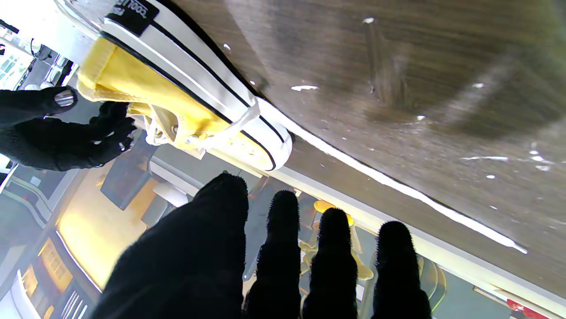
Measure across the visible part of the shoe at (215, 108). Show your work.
True size ~ 18.1 cm
Edge pixels: (101, 31), (288, 157)
Apparent size = sqrt((288 - 101)**2 + (157 - 31)**2) = 225 px
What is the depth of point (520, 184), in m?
0.14
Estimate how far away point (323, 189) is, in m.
0.52
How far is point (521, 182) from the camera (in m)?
0.14
